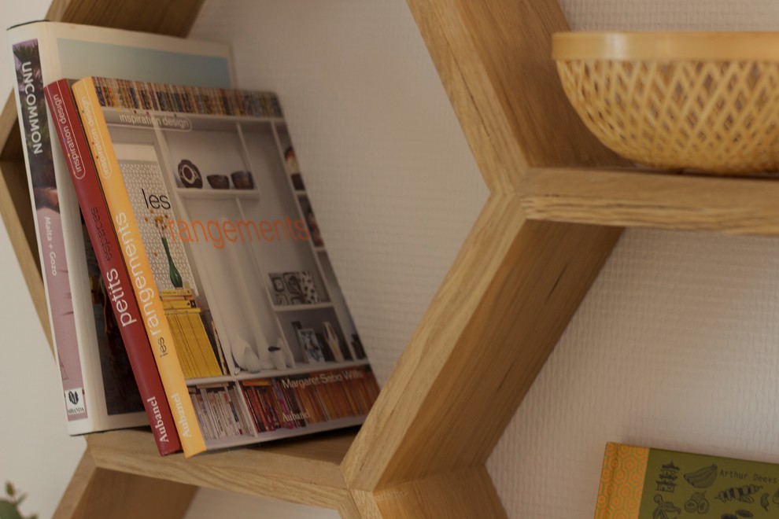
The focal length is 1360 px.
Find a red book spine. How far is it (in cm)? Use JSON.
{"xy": [113, 265], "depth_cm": 81.9}
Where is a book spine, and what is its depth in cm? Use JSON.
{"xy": [49, 222], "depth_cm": 85.3}
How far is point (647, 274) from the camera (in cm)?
81.1
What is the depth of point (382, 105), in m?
0.911
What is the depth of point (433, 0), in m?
0.717
